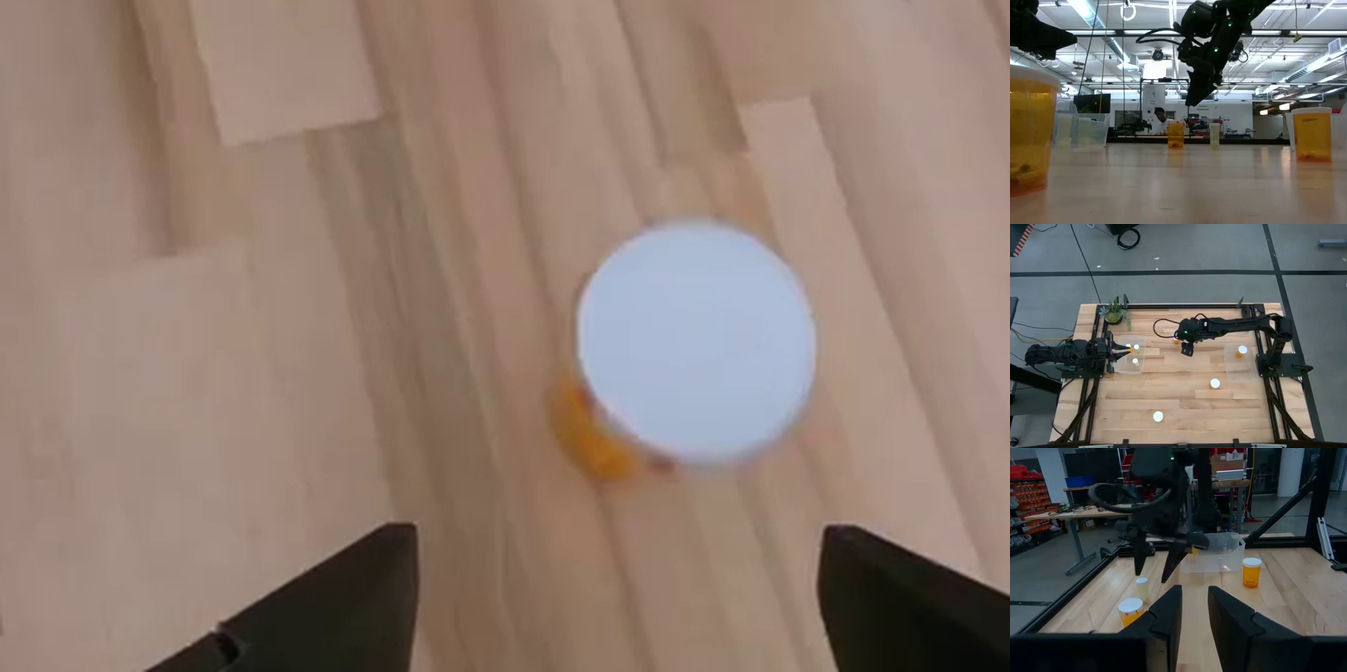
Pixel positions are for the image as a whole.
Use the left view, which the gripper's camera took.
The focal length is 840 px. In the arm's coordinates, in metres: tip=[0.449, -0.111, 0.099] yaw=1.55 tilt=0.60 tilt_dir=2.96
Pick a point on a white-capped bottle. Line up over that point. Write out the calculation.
White-capped bottle: at (691, 351)
Going straight down, the gripper lands at: (549, 584)
Gap right in the image ~ 0.019 m
Gap up in the image ~ 0.039 m
Image right, in the arm's axes = (cos(yaw), sin(yaw)) = (cos(1.55), sin(1.55)) = (0.021, 1.000)
Image up, in the arm's axes = (-sin(yaw), cos(yaw)) = (-1.000, 0.021)
Move = gap right * image right + gap up * image up = 0.019 * (0.021, 1.000) + 0.039 * (-1.000, 0.021) = (-0.039, 0.020) m
Target = tip + move = (0.449, -0.111) + (-0.039, 0.020) = (0.410, -0.091) m
Distance to move = sqrt((-0.039)**2 + 0.020**2) = 0.044 m
Lined up to begin with (within 0.02 m)? 0.044 >= 0.02, so no
